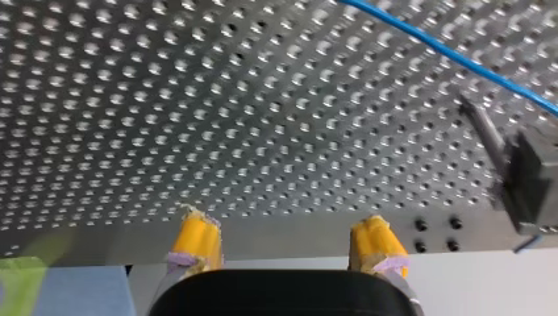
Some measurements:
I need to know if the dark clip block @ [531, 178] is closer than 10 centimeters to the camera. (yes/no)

No.

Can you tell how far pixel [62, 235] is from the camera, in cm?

41.6 centimeters.

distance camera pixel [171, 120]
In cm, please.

31.2 centimeters.

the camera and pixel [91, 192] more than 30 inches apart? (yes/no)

No.

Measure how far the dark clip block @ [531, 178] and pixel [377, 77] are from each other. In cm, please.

13.4 centimeters.

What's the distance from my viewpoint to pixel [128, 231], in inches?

15.9 inches.

